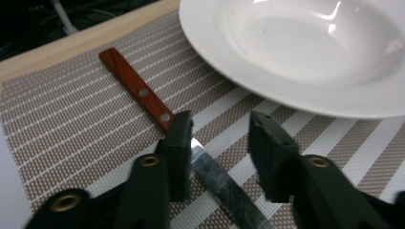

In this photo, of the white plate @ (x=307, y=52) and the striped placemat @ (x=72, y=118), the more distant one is the white plate.
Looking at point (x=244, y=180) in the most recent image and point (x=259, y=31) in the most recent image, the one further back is point (x=259, y=31) in the most recent image.
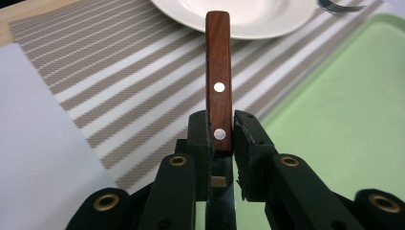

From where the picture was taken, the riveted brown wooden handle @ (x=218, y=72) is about 0.10 m away.
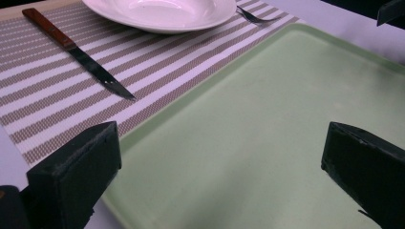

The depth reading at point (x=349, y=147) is 0.07 m.
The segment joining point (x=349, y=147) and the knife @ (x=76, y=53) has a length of 0.26 m.
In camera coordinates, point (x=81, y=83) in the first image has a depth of 0.17 m.
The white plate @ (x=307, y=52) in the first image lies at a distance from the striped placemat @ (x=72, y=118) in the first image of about 0.20 m.
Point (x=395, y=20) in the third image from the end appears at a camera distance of 0.18 m.
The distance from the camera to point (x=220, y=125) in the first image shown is 0.15 m.
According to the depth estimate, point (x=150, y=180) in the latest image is 0.15 m from the camera.
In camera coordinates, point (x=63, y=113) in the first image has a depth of 0.15 m.
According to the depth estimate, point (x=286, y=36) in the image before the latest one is 0.26 m from the camera.
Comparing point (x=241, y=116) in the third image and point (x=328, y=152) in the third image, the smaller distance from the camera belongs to point (x=328, y=152) in the third image.
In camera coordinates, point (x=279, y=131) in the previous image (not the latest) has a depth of 0.19 m.
